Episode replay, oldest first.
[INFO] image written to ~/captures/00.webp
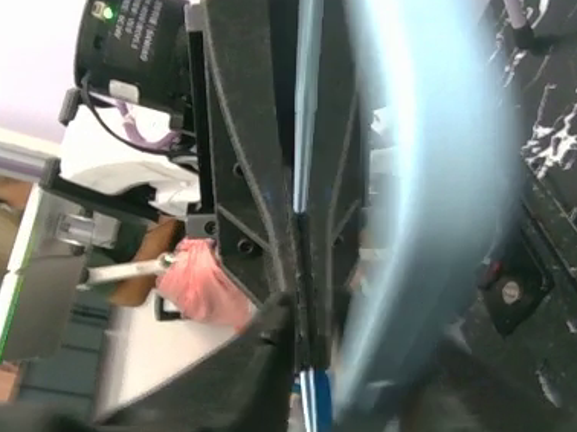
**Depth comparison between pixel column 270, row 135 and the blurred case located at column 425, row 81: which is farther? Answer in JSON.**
{"value": "pixel column 270, row 135"}

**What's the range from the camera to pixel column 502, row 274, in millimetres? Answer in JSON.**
{"value_mm": 520}

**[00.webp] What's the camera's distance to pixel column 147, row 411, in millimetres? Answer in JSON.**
{"value_mm": 75}

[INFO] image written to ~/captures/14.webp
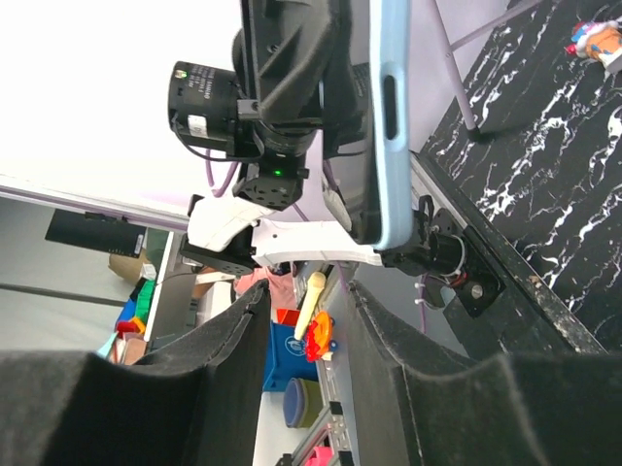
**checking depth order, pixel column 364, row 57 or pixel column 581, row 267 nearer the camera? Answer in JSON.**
{"value": "pixel column 364, row 57"}

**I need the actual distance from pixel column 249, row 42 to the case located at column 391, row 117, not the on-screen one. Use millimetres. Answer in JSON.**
{"value_mm": 136}

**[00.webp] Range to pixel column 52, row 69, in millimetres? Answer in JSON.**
{"value_mm": 745}

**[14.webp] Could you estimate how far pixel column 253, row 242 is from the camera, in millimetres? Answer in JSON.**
{"value_mm": 572}

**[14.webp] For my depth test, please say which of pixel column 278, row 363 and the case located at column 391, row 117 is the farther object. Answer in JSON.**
{"value": "pixel column 278, row 363"}

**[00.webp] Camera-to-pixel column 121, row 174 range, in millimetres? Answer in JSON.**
{"value_mm": 496}

